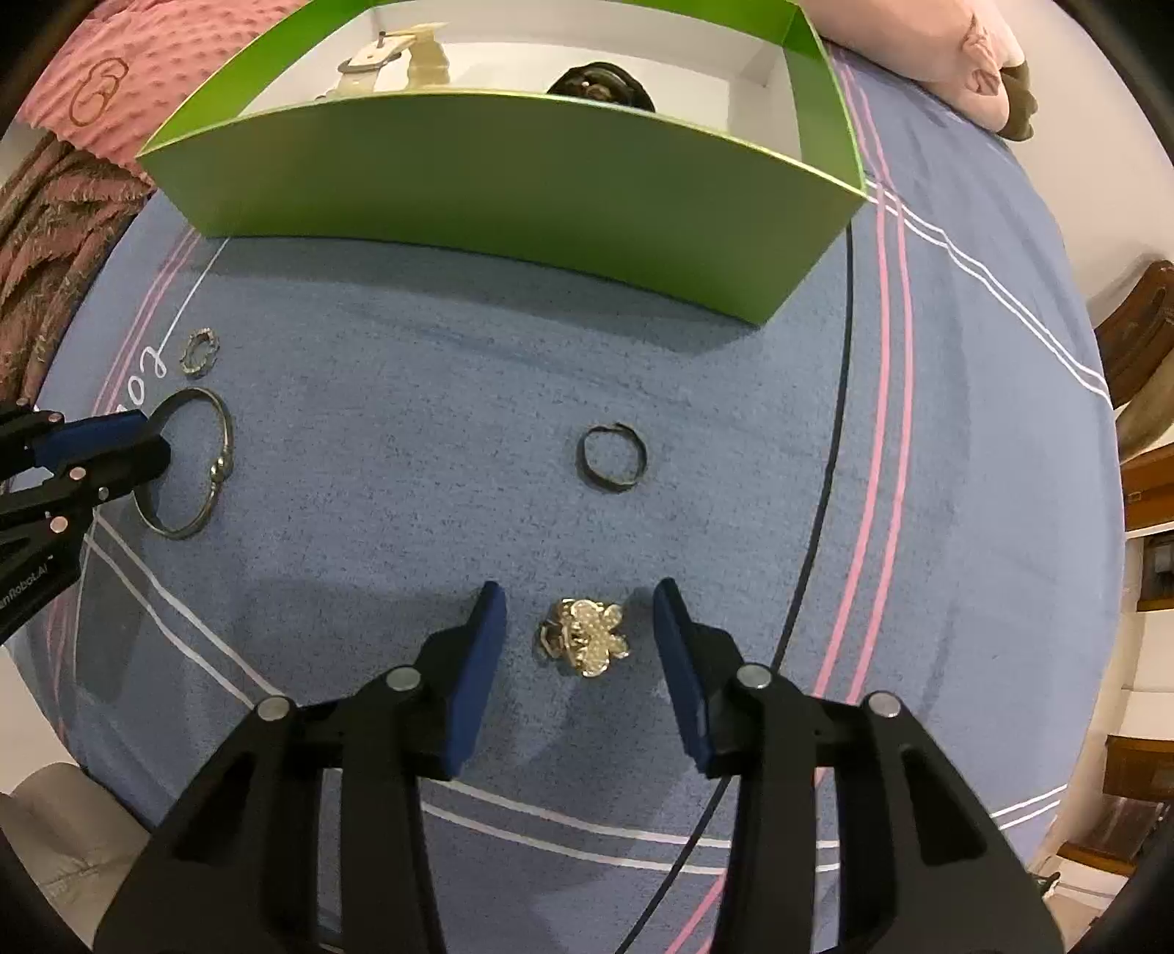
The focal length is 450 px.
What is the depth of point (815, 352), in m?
0.152
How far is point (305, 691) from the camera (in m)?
0.119
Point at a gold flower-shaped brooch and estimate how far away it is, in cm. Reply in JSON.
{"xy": [587, 635], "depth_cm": 12.1}
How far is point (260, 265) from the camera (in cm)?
14.8
